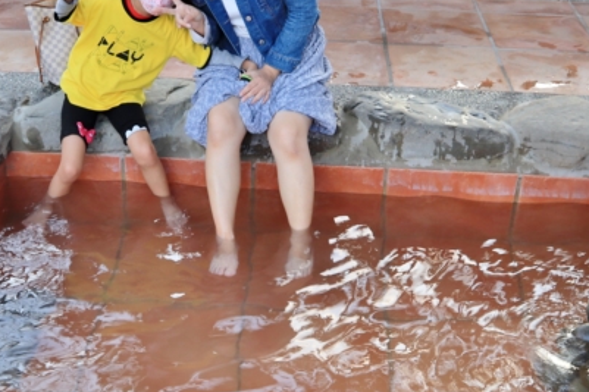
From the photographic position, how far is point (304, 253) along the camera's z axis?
3392 mm

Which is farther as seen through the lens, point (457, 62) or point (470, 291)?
point (457, 62)

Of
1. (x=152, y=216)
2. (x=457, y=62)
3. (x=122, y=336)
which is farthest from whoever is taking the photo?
(x=457, y=62)

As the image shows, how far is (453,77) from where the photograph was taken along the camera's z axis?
4429 millimetres

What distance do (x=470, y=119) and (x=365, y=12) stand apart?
60.6 inches

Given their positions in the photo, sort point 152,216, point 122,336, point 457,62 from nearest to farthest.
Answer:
point 122,336
point 152,216
point 457,62

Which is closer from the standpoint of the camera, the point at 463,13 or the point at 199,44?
the point at 199,44

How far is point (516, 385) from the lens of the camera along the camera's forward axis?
2893 millimetres

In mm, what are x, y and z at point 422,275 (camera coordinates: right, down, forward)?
(433, 270, 3378)

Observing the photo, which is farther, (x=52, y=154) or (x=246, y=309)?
(x=52, y=154)

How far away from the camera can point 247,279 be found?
3284mm

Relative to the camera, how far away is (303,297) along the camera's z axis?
321 centimetres

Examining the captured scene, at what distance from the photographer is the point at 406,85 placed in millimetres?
4301

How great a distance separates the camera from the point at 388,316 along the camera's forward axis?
10.3 ft

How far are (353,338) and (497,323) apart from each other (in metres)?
0.47

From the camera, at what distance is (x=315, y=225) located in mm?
3610

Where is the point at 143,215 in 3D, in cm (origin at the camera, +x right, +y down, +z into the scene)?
(-58, 7, 365)

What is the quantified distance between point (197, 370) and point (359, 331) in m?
0.54

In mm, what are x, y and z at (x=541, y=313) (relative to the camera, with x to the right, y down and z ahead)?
(789, 376, 3214)

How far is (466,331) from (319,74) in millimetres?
1029

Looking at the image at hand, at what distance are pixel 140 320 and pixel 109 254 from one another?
0.41m

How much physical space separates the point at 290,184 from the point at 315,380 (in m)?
0.79

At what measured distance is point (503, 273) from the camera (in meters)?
3.42
